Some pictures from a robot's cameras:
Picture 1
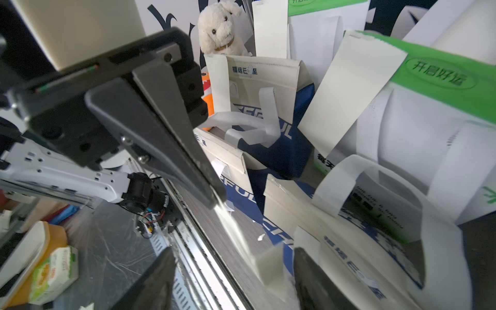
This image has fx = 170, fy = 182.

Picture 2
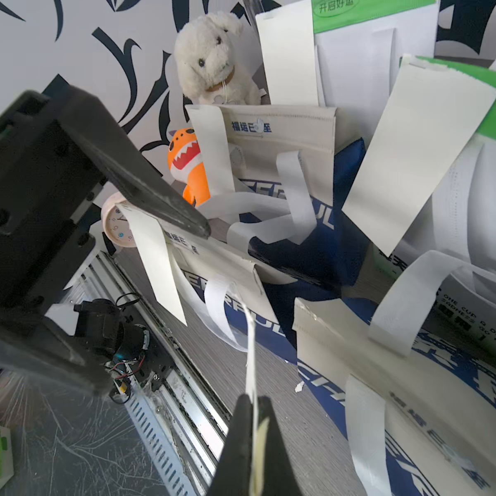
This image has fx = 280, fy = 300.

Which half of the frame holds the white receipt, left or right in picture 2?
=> right
